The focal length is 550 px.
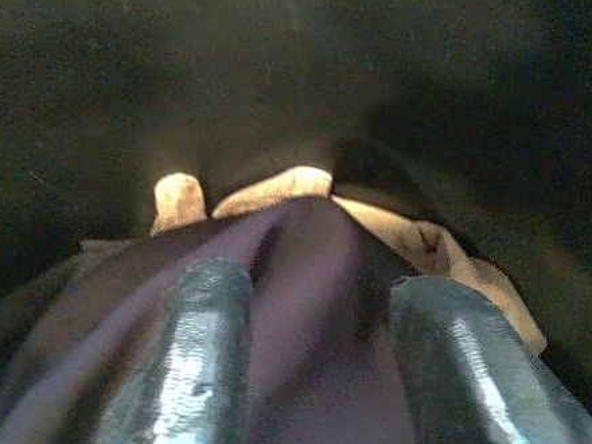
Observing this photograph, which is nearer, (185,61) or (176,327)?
(176,327)

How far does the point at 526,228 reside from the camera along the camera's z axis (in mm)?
216

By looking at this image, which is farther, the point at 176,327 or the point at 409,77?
the point at 409,77

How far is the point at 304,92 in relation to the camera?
0.210 m

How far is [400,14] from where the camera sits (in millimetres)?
162

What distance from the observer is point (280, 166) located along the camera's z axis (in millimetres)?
253

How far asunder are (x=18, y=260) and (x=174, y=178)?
7.6 centimetres

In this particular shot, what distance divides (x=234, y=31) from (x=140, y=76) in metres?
0.038

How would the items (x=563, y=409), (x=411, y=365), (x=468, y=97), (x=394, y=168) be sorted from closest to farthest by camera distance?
(x=563, y=409) < (x=411, y=365) < (x=468, y=97) < (x=394, y=168)

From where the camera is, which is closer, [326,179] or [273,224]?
[273,224]

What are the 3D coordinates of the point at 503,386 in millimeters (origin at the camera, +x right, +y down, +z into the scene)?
(24, 19, 64)

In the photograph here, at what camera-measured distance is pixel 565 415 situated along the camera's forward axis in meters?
0.062

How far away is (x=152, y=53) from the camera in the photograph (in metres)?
0.185

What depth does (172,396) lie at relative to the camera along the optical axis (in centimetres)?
6.0

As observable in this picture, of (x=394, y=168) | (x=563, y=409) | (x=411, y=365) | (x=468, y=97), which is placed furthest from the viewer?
(x=394, y=168)

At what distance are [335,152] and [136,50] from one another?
9.6 cm

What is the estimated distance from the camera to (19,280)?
235mm

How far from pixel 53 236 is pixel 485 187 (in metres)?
0.184

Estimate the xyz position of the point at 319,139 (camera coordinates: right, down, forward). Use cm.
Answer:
(1.0, -3.5, 23.4)

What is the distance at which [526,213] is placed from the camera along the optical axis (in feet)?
0.693

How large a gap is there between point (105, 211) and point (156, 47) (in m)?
0.093

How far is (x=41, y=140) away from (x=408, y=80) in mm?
134

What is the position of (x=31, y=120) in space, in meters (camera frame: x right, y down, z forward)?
(-0.092, -0.036, 0.187)
